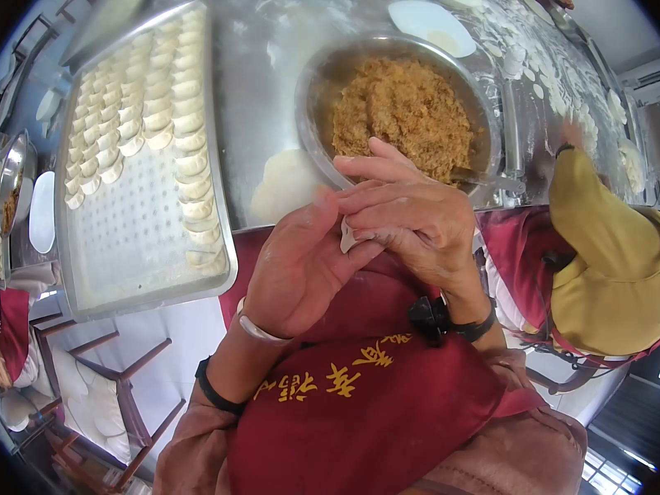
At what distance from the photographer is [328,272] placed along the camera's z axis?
21.5 cm

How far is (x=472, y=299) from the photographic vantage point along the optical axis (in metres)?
0.22

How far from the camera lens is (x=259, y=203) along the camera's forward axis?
338mm

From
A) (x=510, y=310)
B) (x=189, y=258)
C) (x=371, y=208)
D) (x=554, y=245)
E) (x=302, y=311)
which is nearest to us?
(x=371, y=208)

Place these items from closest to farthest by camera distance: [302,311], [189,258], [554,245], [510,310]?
1. [302,311]
2. [189,258]
3. [554,245]
4. [510,310]

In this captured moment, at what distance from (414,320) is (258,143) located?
318mm

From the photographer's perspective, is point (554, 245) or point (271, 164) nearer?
point (271, 164)

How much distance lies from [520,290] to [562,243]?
15.6cm

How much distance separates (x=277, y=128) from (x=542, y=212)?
0.66m

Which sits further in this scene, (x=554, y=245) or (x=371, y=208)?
(x=554, y=245)

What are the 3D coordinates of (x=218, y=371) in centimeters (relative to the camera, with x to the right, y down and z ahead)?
(-11.1, 12.3, 21.5)

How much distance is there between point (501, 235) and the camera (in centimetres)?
47.3

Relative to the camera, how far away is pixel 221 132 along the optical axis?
337 mm

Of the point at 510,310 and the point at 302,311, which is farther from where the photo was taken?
the point at 510,310

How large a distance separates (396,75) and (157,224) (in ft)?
1.29

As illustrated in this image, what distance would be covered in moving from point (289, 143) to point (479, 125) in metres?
0.29

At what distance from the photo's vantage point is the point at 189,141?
305 mm

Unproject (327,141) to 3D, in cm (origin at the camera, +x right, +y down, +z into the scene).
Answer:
(-0.4, -14.4, 32.6)

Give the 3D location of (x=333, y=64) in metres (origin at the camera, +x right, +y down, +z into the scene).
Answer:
(0.003, -0.252, 0.285)

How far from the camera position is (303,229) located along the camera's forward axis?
16.3cm

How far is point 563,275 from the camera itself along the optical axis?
33.0 cm

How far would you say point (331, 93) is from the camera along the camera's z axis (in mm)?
324

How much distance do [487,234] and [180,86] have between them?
0.69 metres
